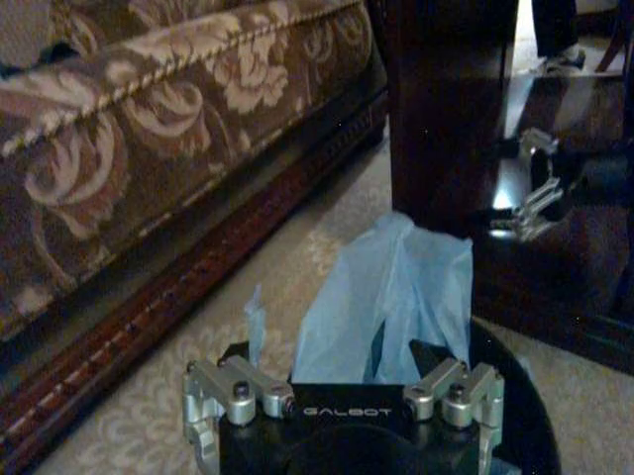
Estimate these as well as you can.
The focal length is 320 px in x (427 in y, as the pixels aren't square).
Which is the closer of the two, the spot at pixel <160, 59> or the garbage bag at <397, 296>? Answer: garbage bag at <397, 296>
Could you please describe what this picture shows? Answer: A robot gripper marked GALBOT is over a black, round-edged container with a light blue plastic bag, on a patterned carpet between floral upholstered furniture and a dark, glossy piece of wooden furniture.
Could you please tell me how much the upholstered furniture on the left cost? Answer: I can't tell its price from the photo.
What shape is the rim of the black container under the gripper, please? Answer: It looks rounded.
